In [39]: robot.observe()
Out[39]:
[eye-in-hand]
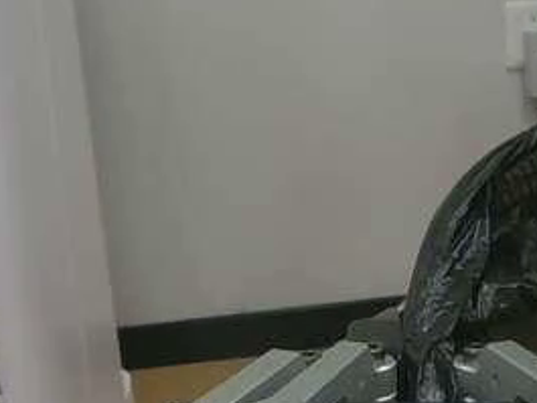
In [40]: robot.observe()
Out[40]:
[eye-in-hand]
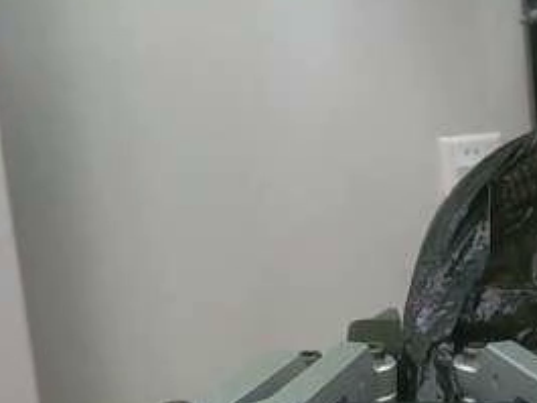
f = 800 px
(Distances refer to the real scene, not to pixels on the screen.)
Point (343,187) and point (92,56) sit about 0.387 m from each other.
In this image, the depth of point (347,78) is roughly 1.062 m.
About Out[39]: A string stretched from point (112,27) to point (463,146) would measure 0.455 m.
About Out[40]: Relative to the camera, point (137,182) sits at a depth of 1.142 m.
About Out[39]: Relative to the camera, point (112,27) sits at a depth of 0.958 m.
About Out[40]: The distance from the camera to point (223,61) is 1.089 m.
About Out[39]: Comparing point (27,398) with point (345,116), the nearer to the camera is point (27,398).
